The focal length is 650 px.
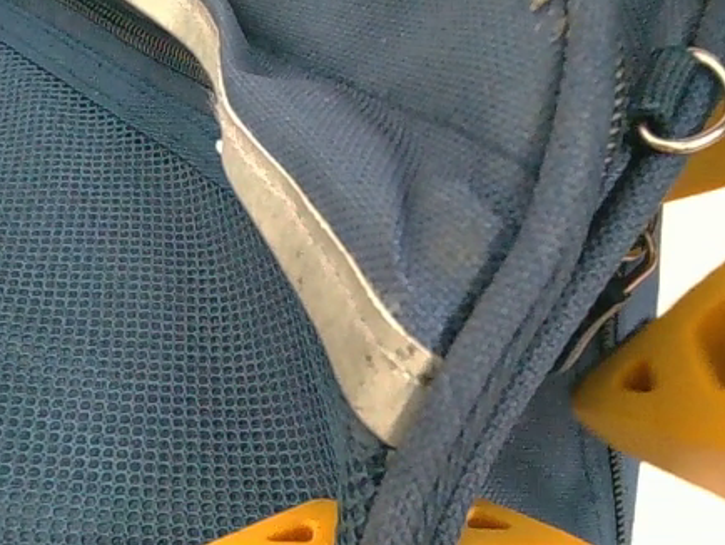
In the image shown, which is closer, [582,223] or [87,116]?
[582,223]

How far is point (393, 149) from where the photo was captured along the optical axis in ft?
0.266

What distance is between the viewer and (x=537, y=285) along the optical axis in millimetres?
64

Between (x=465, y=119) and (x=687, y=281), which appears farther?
(x=687, y=281)

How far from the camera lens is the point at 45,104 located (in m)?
0.147

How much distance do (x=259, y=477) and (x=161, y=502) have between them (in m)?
0.016

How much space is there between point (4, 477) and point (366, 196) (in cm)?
7.4

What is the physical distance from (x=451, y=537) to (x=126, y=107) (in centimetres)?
11.8

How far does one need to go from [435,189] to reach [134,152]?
8.7 centimetres

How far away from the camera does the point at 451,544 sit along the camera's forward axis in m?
0.067

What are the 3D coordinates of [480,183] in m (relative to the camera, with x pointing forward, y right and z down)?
(0.072, 0.013, -0.010)

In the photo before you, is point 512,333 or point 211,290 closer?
point 512,333

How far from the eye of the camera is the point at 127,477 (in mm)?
104

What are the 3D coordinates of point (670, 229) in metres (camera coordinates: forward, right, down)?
(0.266, 0.127, -0.018)

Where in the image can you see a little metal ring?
(687, 99)

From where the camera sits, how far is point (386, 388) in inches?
2.67

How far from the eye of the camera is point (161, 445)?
108 mm

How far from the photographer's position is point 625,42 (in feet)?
0.248
